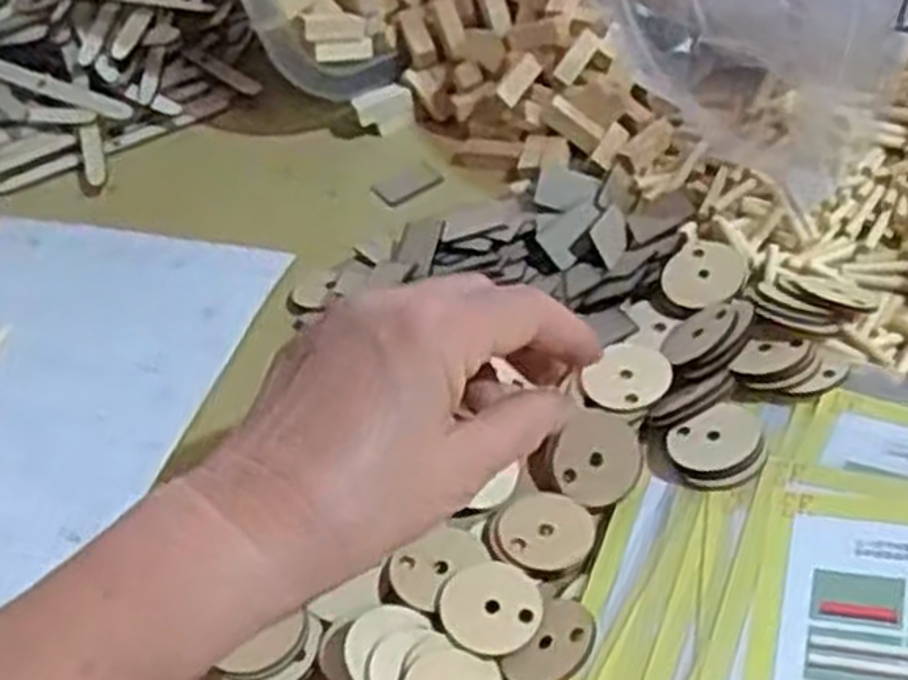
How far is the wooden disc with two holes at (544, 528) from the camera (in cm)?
38.9
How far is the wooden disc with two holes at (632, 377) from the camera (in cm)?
42.1
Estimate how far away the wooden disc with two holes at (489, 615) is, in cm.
36.8
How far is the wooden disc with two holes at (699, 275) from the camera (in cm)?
45.1
